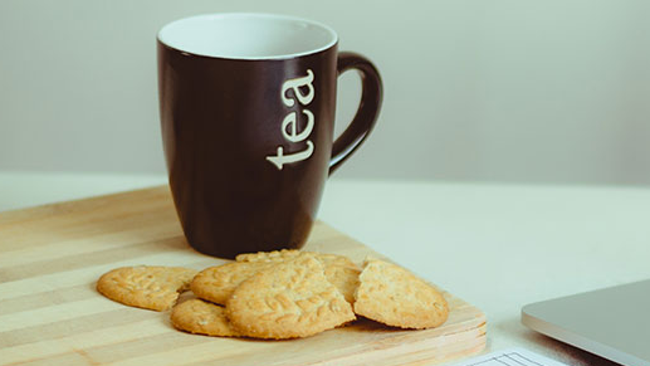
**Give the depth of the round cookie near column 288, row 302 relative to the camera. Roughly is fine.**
90 centimetres.

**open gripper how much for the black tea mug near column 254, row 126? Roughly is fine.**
10 centimetres.

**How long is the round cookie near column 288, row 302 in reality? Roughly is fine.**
5 centimetres.

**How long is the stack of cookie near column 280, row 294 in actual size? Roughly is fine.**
16 centimetres.

